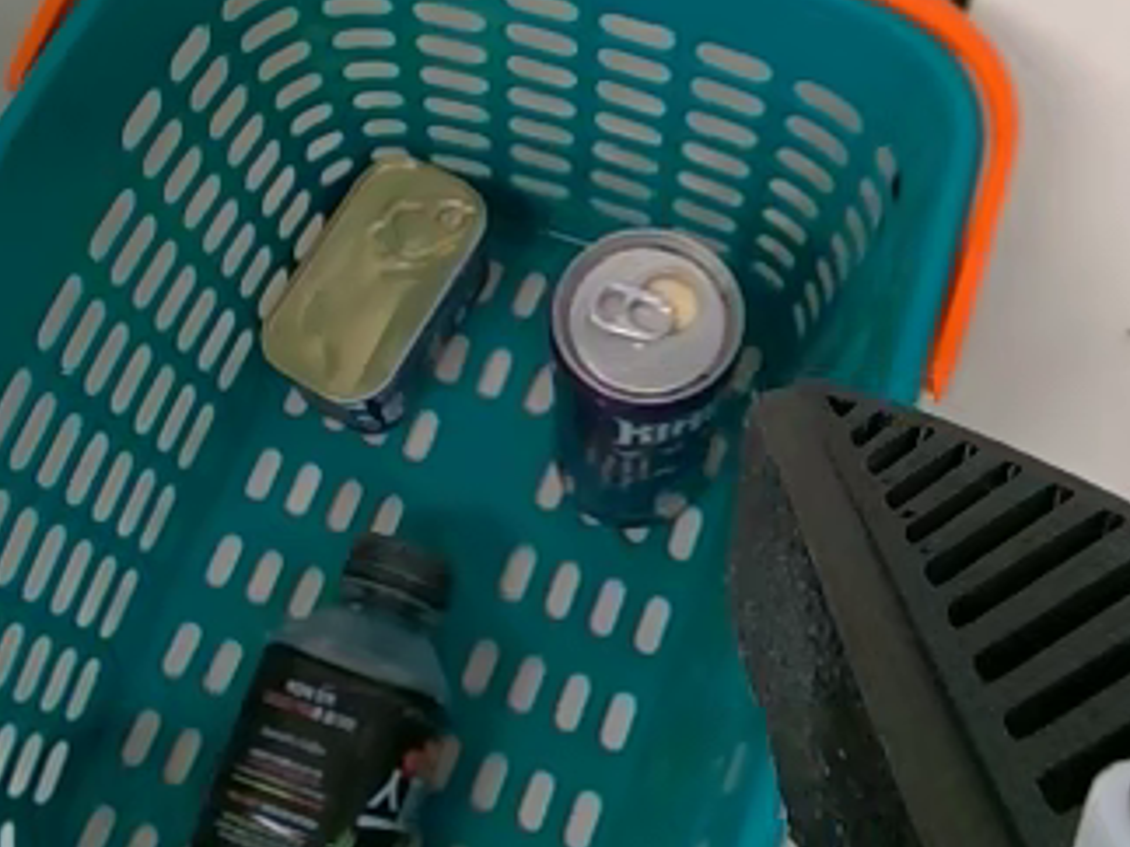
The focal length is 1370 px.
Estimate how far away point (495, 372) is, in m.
0.552
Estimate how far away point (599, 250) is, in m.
0.401
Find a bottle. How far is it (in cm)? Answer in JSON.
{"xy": [341, 726], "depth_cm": 43.8}
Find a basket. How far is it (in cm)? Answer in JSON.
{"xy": [295, 8], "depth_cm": 47.9}
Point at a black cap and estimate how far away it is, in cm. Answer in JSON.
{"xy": [411, 575], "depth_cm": 47.0}
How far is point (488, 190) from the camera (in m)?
0.565
